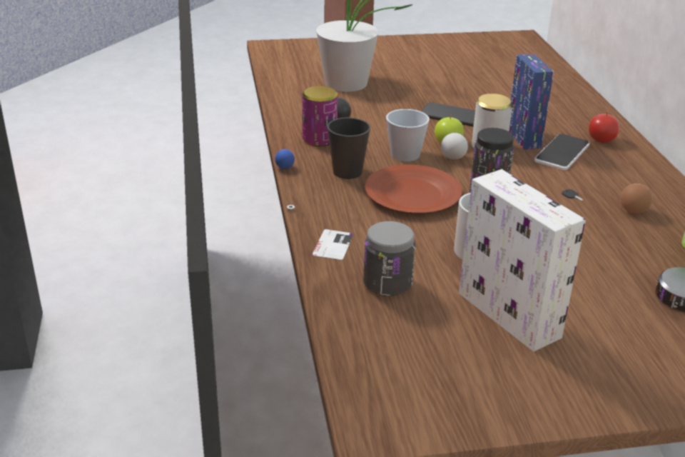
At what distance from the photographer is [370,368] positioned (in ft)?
4.147

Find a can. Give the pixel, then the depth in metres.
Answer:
(318, 114), 1.814 metres

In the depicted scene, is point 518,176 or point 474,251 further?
point 518,176

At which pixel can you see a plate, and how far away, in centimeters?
[413, 188], 170.5 centimeters

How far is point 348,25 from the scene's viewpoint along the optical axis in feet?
6.787

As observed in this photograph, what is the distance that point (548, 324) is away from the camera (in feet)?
4.237

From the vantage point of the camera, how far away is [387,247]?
53.60 inches

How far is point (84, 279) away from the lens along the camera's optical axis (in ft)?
8.491

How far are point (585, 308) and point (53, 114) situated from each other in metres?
2.715

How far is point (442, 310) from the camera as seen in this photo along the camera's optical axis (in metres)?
1.385

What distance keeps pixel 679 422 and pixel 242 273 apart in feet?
5.368

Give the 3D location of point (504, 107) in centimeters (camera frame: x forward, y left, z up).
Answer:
(178.8, -33.2, 24.7)

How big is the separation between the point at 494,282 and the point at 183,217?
1739mm

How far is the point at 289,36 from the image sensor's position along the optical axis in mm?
4377

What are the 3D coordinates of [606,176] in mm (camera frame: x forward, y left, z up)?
(1773, -535, 105)

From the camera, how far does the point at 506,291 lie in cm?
131.7

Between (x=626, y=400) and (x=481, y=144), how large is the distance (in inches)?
22.17

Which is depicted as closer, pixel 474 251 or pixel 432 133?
pixel 474 251

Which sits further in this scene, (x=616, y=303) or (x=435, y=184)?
(x=435, y=184)
